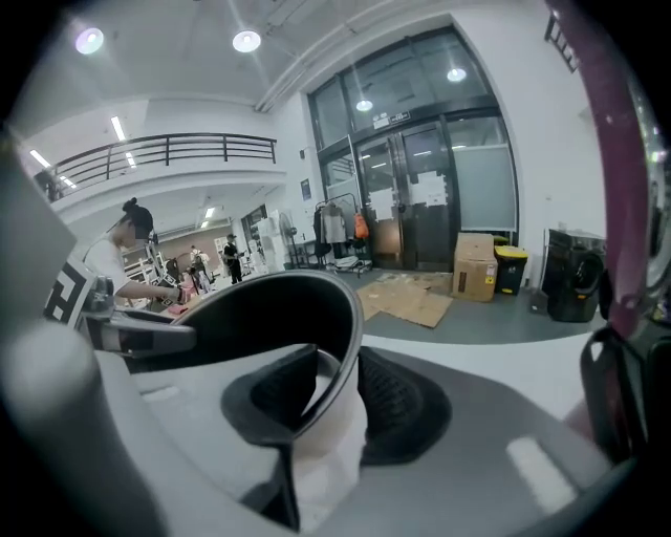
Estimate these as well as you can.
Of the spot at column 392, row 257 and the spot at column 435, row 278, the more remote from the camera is the spot at column 392, row 257.
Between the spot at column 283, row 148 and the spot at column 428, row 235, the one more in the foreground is the spot at column 428, row 235.
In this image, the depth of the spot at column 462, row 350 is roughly 0.26 m.
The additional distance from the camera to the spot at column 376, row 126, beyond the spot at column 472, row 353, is 1.89 m.
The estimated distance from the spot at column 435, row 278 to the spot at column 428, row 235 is 0.72 m.
